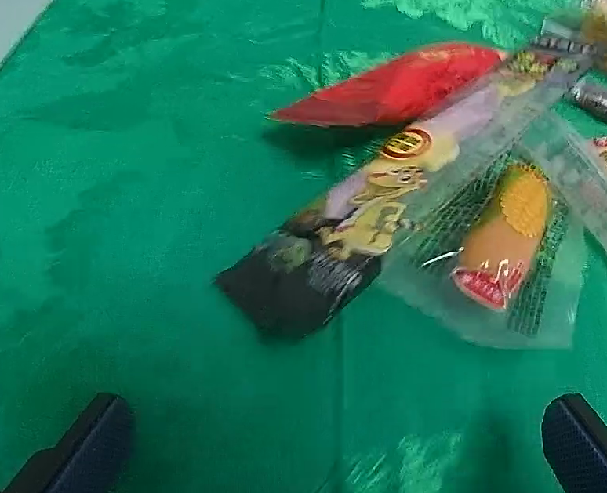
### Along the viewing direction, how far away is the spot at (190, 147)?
About 7.2 in

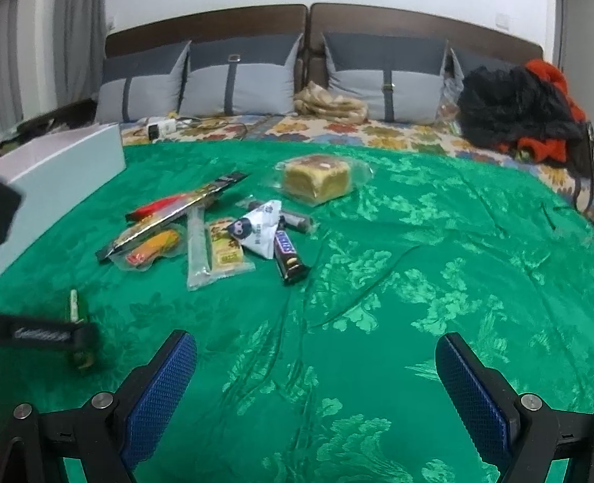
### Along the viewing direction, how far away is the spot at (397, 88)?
About 47.8 in

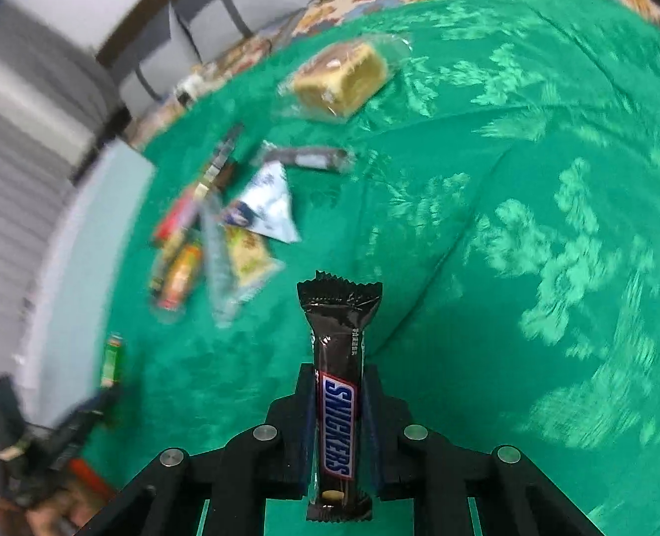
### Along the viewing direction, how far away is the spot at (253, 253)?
About 9.1 in

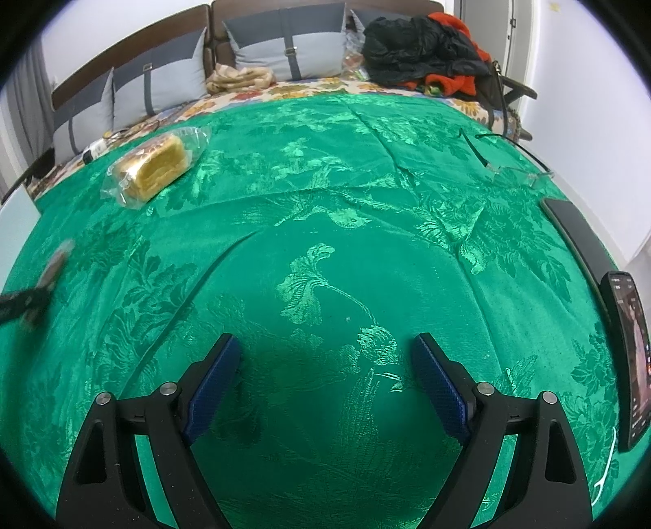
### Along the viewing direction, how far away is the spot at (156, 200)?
About 8.1 in

